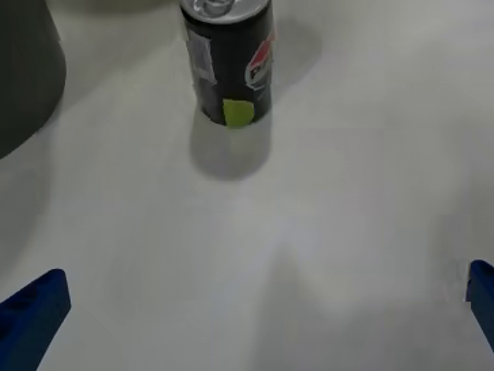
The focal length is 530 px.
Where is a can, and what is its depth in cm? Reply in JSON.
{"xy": [228, 16], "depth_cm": 28.6}
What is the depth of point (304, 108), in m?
0.379
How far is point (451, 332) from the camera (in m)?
0.295
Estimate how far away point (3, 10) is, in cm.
29.5
